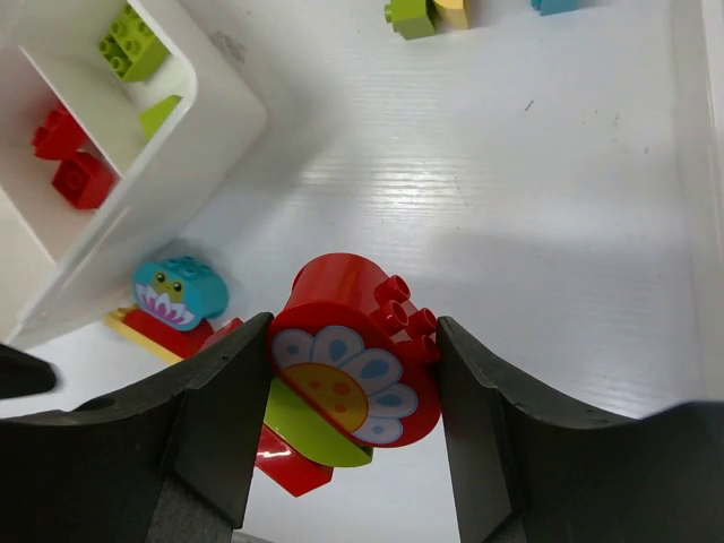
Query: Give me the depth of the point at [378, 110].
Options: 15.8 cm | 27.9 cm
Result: 27.9 cm
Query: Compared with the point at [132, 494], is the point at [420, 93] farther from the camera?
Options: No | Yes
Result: Yes
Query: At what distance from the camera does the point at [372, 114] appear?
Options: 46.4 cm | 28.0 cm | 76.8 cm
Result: 28.0 cm
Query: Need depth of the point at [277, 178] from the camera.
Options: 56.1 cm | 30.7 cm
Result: 30.7 cm
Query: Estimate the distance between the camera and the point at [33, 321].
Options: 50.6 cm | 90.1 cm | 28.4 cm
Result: 28.4 cm
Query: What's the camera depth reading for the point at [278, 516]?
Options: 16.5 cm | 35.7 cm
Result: 35.7 cm
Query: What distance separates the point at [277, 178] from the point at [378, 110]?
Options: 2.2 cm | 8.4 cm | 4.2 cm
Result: 8.4 cm
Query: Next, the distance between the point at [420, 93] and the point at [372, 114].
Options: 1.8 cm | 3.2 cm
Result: 3.2 cm
